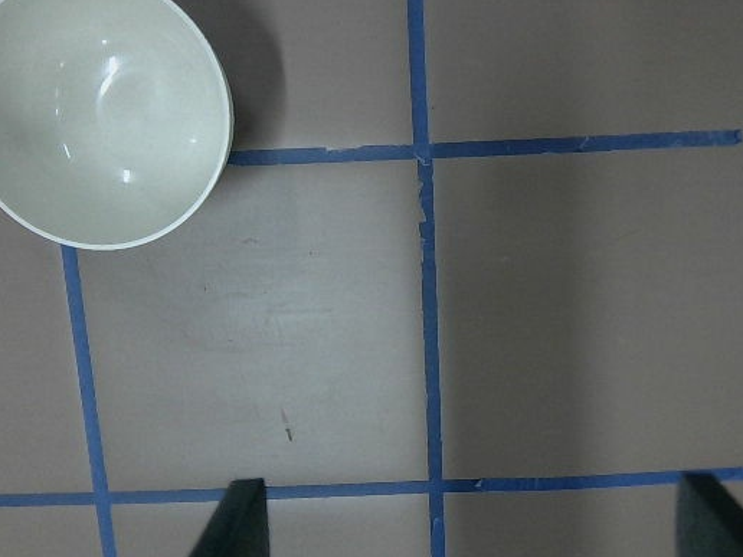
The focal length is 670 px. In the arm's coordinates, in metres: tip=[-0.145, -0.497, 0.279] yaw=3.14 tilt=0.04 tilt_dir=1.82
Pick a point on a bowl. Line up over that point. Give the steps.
Bowl: at (92, 107)
Spot straight below the gripper: (432, 269)
Error right in the image ≈ -0.217 m
Error up in the image ≈ 0.113 m
Image right, in the arm's axes = (cos(yaw), sin(yaw)) = (cos(3.14), sin(3.14)) = (-1.000, 0.002)
Image up, in the arm's axes = (-sin(yaw), cos(yaw)) = (-0.002, -1.000)
Move = error right × image right + error up × image up = -0.217 × (-1.000, 0.002) + 0.113 × (-0.002, -1.000) = (0.217, -0.113) m
Goal = tip + move = (-0.145, -0.497) + (0.217, -0.113) = (0.072, -0.610) m
Length of the move = √(0.217² + (-0.113)²) = 0.245 m
Already lined up (within 0.02 m)? 0.245 ≥ 0.02, so no
